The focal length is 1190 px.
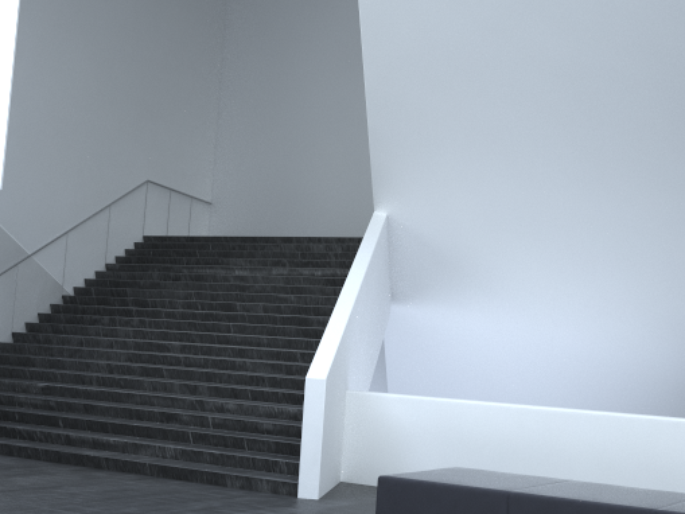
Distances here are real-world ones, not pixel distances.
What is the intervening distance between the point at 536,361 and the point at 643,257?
3777mm

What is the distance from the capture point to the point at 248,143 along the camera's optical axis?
87.1ft

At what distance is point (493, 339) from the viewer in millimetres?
19317

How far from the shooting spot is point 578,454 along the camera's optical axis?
42.3ft

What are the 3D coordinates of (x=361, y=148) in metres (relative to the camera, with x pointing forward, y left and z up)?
(24.97, -0.40, 2.27)

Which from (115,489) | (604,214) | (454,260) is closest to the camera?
(115,489)

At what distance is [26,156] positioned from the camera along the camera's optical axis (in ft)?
63.3

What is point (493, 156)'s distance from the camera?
16.0 meters

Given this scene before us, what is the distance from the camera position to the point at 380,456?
14.1m

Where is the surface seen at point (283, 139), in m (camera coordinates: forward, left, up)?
(26.06, 1.29, 2.58)

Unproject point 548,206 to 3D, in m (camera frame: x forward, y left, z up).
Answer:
(16.14, -2.79, 0.69)

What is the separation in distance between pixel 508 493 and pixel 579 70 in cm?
644

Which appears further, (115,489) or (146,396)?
(146,396)

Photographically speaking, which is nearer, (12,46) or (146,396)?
(146,396)

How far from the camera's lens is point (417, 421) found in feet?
45.7

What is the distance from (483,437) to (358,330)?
8.61ft

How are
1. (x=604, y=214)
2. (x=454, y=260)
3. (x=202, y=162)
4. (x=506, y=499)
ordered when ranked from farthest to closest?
(x=202, y=162) → (x=454, y=260) → (x=604, y=214) → (x=506, y=499)

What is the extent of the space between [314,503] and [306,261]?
8.41 metres

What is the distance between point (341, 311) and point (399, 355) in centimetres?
713

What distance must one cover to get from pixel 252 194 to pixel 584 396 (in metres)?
10.1

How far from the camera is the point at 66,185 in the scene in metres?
20.6

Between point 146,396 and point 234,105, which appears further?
point 234,105

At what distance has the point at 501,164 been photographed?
1606cm
